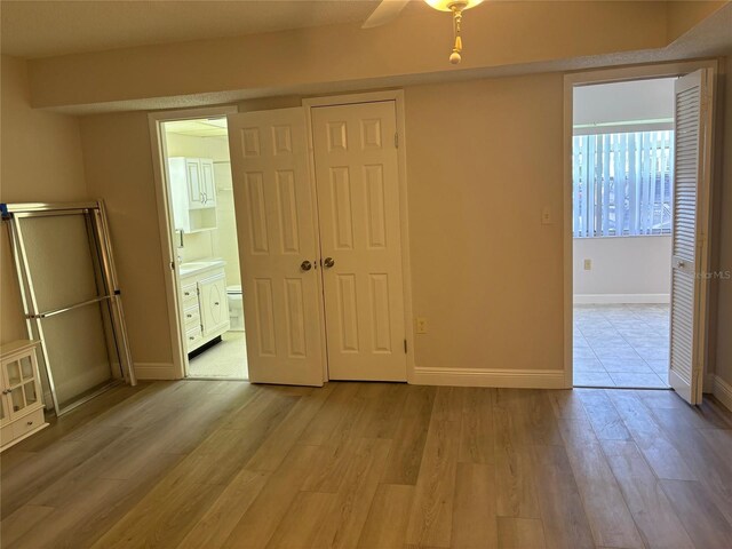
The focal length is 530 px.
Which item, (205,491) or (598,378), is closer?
(205,491)

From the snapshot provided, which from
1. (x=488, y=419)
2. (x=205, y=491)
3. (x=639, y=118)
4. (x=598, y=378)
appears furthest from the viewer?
(x=639, y=118)

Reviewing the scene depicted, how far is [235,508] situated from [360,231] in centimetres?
210

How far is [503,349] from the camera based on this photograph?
386 cm

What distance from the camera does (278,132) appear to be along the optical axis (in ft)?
12.7

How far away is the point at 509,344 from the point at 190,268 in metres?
3.08

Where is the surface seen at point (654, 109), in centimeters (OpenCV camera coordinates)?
(341, -195, 630)

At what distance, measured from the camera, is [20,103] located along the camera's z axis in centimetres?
381

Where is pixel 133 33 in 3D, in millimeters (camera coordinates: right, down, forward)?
(-1496, -1547, 3424)

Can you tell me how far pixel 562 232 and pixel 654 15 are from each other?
1370 millimetres

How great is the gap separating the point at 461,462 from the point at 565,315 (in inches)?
56.8

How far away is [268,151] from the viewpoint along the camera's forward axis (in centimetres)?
392

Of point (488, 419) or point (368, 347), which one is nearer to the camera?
point (488, 419)

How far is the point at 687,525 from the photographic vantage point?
223 centimetres

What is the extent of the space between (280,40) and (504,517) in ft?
10.1

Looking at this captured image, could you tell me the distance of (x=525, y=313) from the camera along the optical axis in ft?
12.4

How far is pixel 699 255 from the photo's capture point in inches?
130

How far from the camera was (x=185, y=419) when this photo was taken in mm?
3600

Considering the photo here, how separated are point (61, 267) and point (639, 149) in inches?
249

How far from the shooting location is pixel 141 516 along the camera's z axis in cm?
249

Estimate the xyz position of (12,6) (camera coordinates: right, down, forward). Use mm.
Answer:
(-1892, -1433, 2848)

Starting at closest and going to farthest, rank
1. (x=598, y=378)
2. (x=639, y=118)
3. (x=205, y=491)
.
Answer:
1. (x=205, y=491)
2. (x=598, y=378)
3. (x=639, y=118)

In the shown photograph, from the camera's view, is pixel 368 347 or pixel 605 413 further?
pixel 368 347
